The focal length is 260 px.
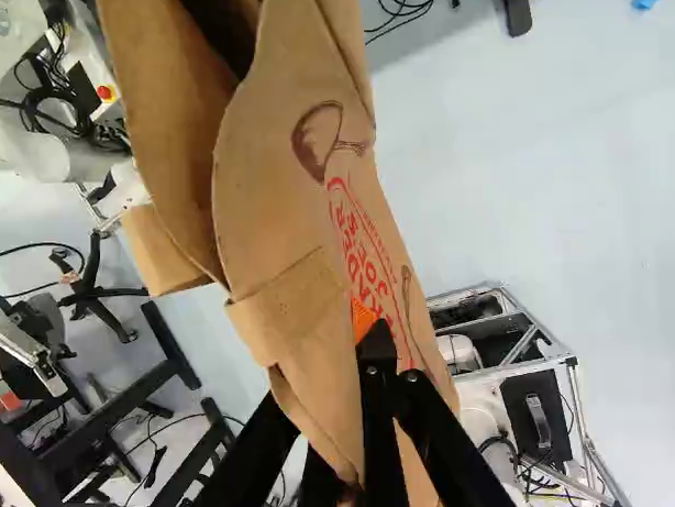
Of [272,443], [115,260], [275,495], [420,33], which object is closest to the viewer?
[272,443]

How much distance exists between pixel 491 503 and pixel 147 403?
235.9 centimetres

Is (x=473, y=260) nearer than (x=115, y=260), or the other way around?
(x=473, y=260)

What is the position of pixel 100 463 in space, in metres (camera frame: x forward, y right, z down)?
(1.993, -1.846, 1.635)

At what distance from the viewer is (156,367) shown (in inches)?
57.94

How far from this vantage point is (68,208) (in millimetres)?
1556

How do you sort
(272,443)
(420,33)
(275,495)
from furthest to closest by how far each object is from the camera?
(275,495) → (420,33) → (272,443)

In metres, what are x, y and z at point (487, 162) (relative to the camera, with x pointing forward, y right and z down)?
(1.003, 0.587, -0.357)

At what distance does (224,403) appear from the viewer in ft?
5.356

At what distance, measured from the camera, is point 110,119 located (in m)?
0.763

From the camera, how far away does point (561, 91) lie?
89.5 cm

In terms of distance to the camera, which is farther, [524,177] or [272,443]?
[524,177]

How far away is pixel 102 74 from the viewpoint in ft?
2.303

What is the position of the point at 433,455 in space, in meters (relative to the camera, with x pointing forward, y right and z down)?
(0.093, 0.036, 0.077)

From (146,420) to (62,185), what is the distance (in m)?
1.583

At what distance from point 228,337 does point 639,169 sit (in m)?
1.999

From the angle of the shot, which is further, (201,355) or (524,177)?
(201,355)

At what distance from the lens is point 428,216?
43.36 inches

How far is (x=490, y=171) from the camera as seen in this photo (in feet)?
3.305

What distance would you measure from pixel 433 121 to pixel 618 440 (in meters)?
1.760

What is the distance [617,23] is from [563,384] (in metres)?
1.189

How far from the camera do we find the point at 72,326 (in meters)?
1.767

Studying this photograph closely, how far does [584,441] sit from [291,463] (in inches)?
65.40
